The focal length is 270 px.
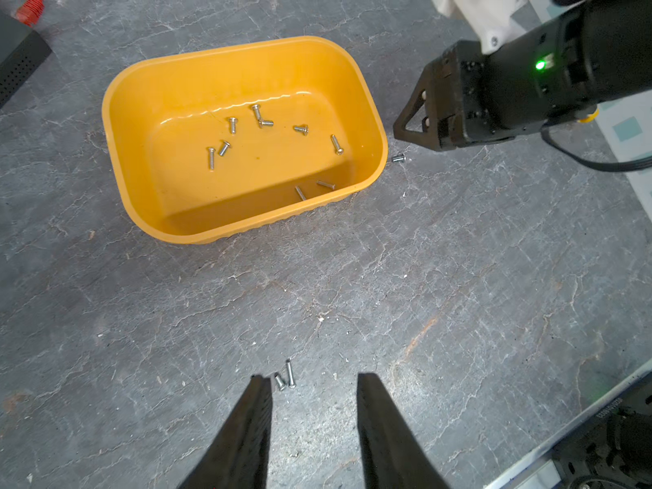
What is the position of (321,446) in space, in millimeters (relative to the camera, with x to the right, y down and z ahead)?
(-5, 183, 269)

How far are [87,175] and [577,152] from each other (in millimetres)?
655

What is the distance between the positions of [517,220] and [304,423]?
35.8cm

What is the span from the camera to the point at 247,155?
0.303 m

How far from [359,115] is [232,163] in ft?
0.488

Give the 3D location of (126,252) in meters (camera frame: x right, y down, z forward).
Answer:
(-0.197, 0.007, 0.257)

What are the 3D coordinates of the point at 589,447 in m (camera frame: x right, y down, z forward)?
(0.297, 0.216, 0.335)

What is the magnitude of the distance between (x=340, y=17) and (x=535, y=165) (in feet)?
1.126

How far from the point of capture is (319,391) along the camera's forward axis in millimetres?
279

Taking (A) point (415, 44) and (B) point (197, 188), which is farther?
(A) point (415, 44)

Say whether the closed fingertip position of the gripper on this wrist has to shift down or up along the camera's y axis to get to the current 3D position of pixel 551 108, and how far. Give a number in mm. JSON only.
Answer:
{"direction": "up", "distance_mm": 131}

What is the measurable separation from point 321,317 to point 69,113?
33.2 cm

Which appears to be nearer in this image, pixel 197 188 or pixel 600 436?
pixel 197 188

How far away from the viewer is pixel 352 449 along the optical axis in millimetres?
276

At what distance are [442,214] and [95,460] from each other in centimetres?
42.1

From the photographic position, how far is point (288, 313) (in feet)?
0.936

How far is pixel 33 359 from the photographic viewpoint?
8.79 inches

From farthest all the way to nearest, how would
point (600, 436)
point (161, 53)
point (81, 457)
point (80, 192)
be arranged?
point (600, 436)
point (161, 53)
point (80, 192)
point (81, 457)

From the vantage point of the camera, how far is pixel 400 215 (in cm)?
34.2

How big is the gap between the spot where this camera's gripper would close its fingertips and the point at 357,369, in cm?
21.3

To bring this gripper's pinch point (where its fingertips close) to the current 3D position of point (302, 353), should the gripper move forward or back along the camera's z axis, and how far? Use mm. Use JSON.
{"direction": "forward", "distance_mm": 185}

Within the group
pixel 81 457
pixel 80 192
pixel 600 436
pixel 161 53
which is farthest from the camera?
pixel 600 436

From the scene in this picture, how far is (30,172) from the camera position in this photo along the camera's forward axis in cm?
24.7

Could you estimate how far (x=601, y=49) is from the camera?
155mm

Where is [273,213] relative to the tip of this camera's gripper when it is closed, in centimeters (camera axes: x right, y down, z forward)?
(-3.9, -7.3, 13.5)

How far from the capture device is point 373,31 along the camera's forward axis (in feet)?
1.274
